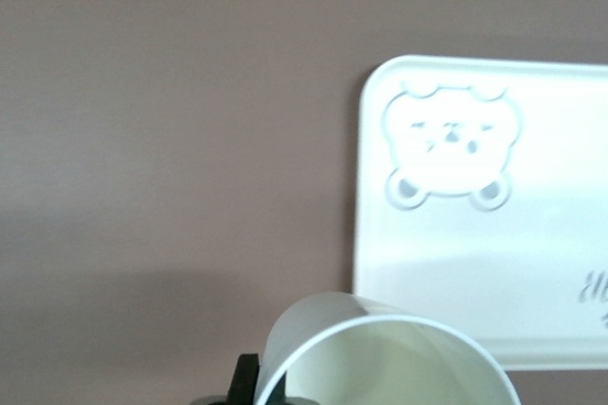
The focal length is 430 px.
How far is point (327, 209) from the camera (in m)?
0.304
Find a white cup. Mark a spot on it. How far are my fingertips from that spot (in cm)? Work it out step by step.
Where the fingertips would meet: at (260, 395), depth ≈ 16.4 cm
White cup: at (351, 354), depth ≈ 19.6 cm
Forward = object depth - fingertip depth = 19.6 - 16.4 = 3.2 cm
Right of the fingertips ≈ 4.0 cm
Down from the fingertips ≈ -0.6 cm
Total distance = sqrt(forward^2 + right^2 + down^2) = sqrt(3.2^2 + 4.0^2 + (-0.6)^2) = 5.2 cm
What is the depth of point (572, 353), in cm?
32.5
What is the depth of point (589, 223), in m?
0.318
